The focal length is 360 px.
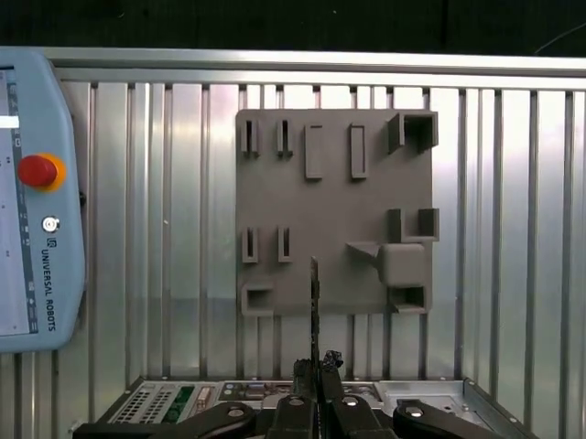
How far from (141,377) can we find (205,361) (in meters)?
0.068

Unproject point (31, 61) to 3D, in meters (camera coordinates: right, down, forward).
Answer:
(-0.249, -0.156, 0.343)

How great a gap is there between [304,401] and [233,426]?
0.92 inches

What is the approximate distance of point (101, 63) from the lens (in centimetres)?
38.2

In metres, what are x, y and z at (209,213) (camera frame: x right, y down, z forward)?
(-0.087, -0.012, 0.385)

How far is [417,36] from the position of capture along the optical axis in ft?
3.942

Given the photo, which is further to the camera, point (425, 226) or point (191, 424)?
point (425, 226)

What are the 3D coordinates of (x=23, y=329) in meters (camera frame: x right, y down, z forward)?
(-0.264, 0.104, 0.353)

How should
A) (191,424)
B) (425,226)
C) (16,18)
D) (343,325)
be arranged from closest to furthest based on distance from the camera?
(191,424)
(425,226)
(343,325)
(16,18)

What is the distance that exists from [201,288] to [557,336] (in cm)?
39.2

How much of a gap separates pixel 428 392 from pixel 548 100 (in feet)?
1.126

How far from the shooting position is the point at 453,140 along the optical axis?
15.38 inches

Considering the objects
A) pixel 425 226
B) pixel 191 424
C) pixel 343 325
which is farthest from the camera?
pixel 343 325

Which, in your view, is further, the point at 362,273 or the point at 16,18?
the point at 16,18

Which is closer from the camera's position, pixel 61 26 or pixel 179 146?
pixel 179 146

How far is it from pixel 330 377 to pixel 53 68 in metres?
0.402

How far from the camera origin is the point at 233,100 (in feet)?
1.262

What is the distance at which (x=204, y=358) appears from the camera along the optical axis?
1.271 feet

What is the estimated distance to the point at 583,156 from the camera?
0.395 meters

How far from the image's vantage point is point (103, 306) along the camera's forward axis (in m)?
0.384

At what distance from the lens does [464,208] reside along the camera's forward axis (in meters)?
0.391

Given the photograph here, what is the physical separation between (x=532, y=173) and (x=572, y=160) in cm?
4.7

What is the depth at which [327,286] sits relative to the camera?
1.261 ft
